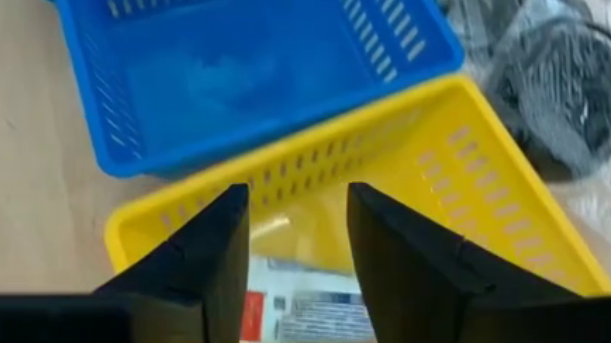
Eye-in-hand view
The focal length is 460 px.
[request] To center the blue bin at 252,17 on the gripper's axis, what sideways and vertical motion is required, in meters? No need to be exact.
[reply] Move the gripper 0.01 meters left and 0.02 meters up.
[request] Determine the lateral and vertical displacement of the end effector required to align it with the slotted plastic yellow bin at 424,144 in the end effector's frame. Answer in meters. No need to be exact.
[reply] Move 0.07 meters right and 0.03 meters down.
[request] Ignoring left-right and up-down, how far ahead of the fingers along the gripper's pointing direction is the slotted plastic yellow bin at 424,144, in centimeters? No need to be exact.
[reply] Approximately 10 centimeters.
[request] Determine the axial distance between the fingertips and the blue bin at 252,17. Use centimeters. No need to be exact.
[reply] Close to 16 centimeters.
